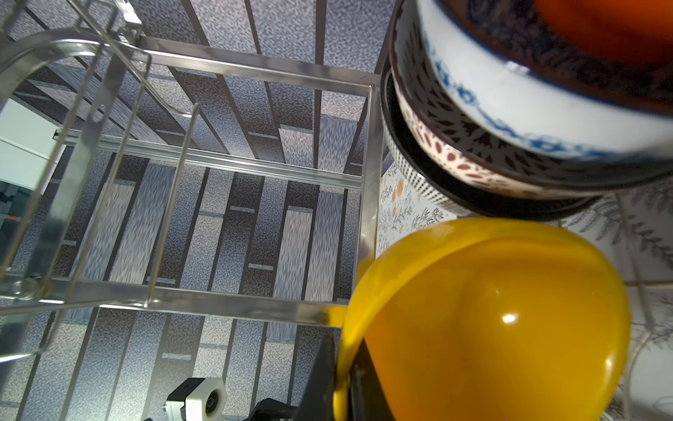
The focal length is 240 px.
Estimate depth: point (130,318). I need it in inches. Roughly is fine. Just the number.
24
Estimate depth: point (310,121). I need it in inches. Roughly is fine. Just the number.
20
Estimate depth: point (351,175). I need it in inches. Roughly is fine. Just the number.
29
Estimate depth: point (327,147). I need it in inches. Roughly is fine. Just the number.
24
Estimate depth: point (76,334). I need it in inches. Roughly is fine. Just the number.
23
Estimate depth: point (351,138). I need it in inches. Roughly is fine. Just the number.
22
